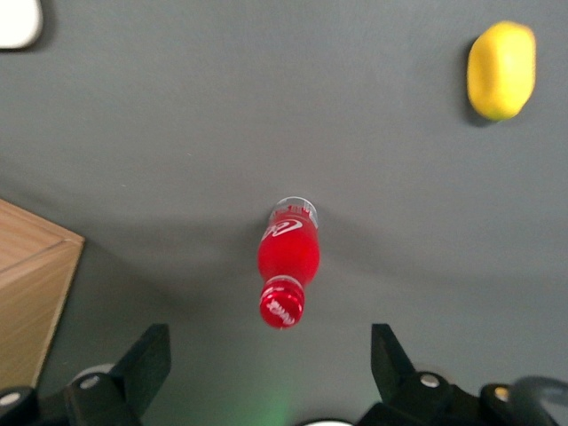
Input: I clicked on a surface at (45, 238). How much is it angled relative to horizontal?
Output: 90°
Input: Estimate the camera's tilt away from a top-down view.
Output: 17°
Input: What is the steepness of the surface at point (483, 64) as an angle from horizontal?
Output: 72°
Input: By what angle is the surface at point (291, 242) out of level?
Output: 71°
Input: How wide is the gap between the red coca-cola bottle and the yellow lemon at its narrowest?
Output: 18.3 centimetres
